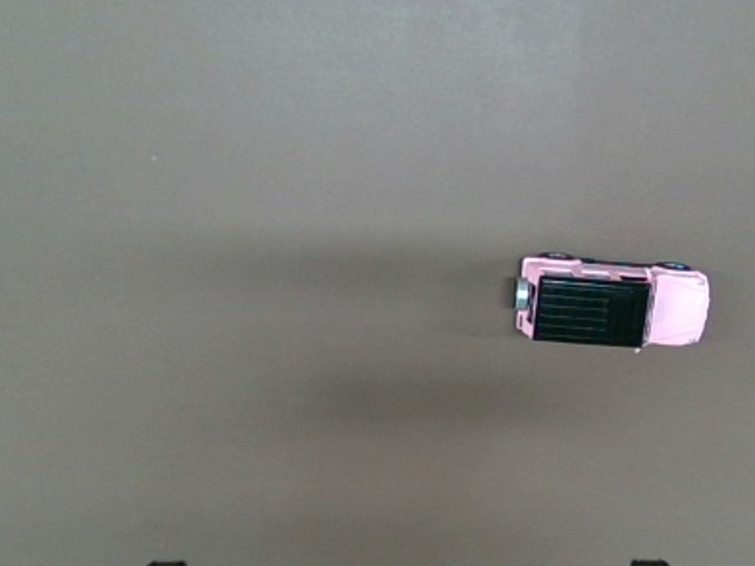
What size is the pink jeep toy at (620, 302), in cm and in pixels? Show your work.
Actual span ≈ 12.5 cm
Edge pixels: (515, 294), (707, 309)
Apparent span = √((707 − 515)² + (309 − 294)²) = 193 px
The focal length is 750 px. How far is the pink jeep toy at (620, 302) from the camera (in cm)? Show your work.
Depth = focal length × actual span ÷ apparent span = 750 × 12.5 ÷ 193 = 48.6 cm
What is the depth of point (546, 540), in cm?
55.3
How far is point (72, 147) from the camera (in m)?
0.476
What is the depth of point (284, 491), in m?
0.536
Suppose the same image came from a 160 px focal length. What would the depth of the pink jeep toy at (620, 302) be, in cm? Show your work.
Depth = focal length × actual span ÷ apparent span = 160 × 12.5 ÷ 193 = 10.4 cm
